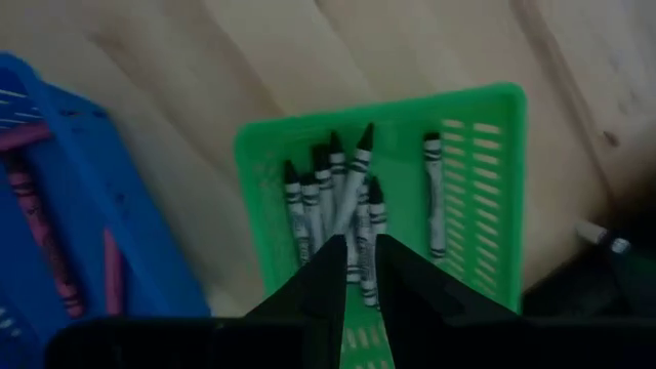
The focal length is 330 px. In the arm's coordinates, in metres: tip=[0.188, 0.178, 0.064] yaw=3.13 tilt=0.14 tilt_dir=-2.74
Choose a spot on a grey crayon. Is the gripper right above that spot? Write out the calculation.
Grey crayon: at (292, 183)
Where the gripper would land: (336, 184)
Gap right in the image ~ -0.022 m
Gap up in the image ~ 0.002 m
Image right, in the arm's axes = (cos(yaw), sin(yaw)) = (cos(3.13), sin(3.13)) = (-1.000, 0.012)
Image up, in the arm's axes = (-sin(yaw), cos(yaw)) = (-0.012, -1.000)
Move = gap right * image right + gap up * image up = -0.022 * (-1.000, 0.012) + 0.002 * (-0.012, -1.000) = (0.022, -0.002) m
Goal = tip + move = (0.188, 0.178) + (0.022, -0.002) = (0.210, 0.176) m
Length of the move = sqrt(0.022**2 + (-0.002)**2) = 0.022 m
Lined up (within 0.02 m)? 0.022 >= 0.02, so no
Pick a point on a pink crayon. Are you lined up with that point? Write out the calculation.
Pink crayon: at (22, 180)
Where the gripper would land: (336, 184)
Gap right in the image ~ -0.149 m
Gap up in the image ~ 0.007 m
Image right, in the arm's axes = (cos(yaw), sin(yaw)) = (cos(3.13), sin(3.13)) = (-1.000, 0.012)
Image up, in the arm's axes = (-sin(yaw), cos(yaw)) = (-0.012, -1.000)
Move = gap right * image right + gap up * image up = -0.149 * (-1.000, 0.012) + 0.007 * (-0.012, -1.000) = (0.149, -0.009) m
Goal = tip + move = (0.188, 0.178) + (0.149, -0.009) = (0.337, 0.169) m
Length of the move = sqrt(0.149**2 + (-0.009)**2) = 0.149 m
Lined up (within 0.02 m)? 0.149 >= 0.02, so no
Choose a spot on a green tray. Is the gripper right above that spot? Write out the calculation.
Green tray: at (484, 265)
Where the gripper would land: (336, 184)
Gap right in the image ~ 0.070 m
Gap up in the image ~ -0.037 m
Image right, in the arm's axes = (cos(yaw), sin(yaw)) = (cos(3.13), sin(3.13)) = (-1.000, 0.012)
Image up, in the arm's axes = (-sin(yaw), cos(yaw)) = (-0.012, -1.000)
Move = gap right * image right + gap up * image up = 0.070 * (-1.000, 0.012) + (-0.037) * (-0.012, -1.000) = (-0.070, 0.038) m
Goal = tip + move = (0.188, 0.178) + (-0.070, 0.038) = (0.118, 0.216) m
Length of the move = sqrt((-0.070)**2 + 0.038**2) = 0.080 m
Lined up (within 0.02 m)? 0.080 >= 0.02, so no
